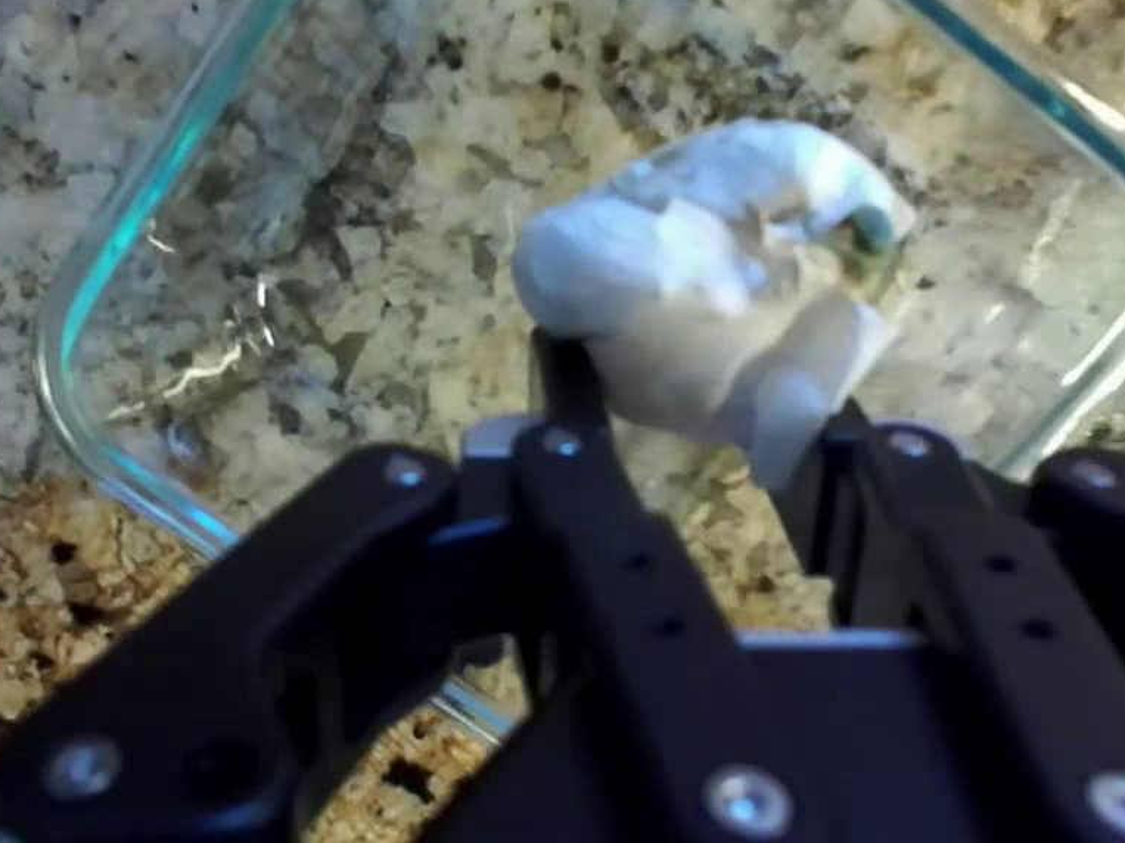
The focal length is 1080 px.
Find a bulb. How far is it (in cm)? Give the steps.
Pixel: (696, 268)
Edges: (604, 183), (865, 375)
Size in the image = √((865 − 604)² + (375 − 183)²) = 324 px
True size ≈ 4.7 cm
Distance = focal length × true size / size in the image = 1080 × 4.7 / 324 = 15.7 cm
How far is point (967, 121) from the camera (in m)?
0.243
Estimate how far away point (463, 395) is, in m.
0.262
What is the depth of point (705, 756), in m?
0.072
